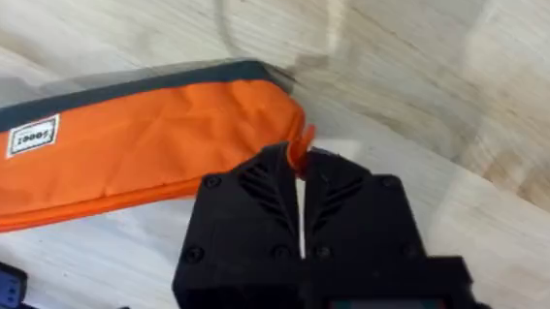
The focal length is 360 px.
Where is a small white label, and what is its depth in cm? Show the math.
Pixel: (30, 136)
Endpoints: (8, 144), (58, 128)
Apparent span = sqrt((58 - 8)^2 + (144 - 128)^2) = 52 px
Actual span ≈ 3.5 cm
Distance from the camera = focal length * actual span / apparent span = 360 * 3.5 / 52 = 24.2 cm
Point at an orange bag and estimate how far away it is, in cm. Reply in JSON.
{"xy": [97, 150], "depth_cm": 21.3}
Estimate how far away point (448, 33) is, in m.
0.237
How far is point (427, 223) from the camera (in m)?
0.320
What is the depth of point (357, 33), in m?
0.243
